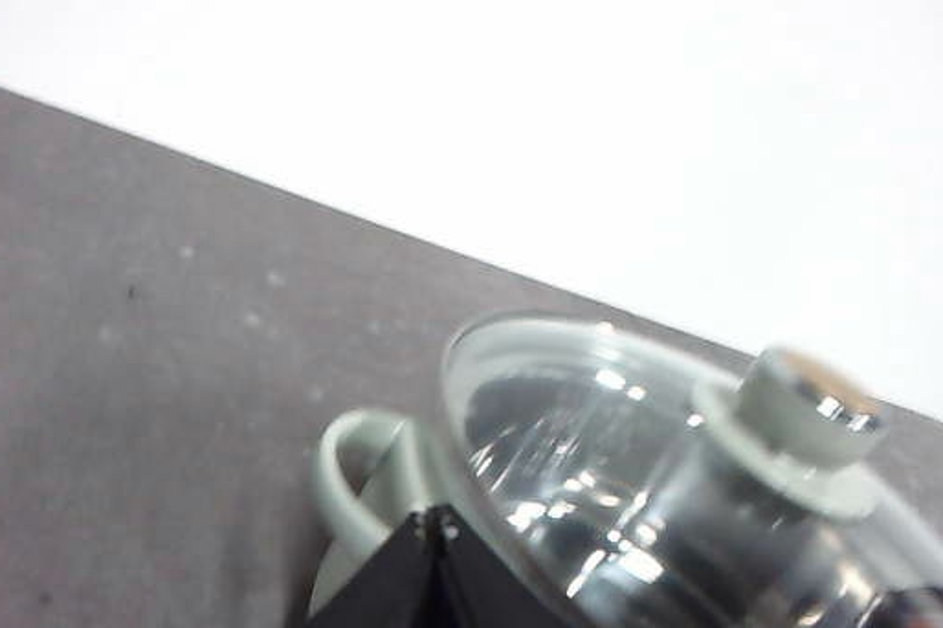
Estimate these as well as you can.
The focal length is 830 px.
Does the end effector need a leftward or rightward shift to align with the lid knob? right
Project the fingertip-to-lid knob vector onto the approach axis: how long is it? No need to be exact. around 13 centimeters
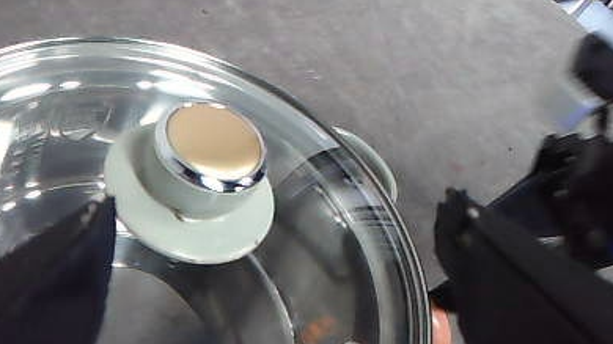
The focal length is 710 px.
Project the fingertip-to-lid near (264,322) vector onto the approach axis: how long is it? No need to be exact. around 19 centimeters
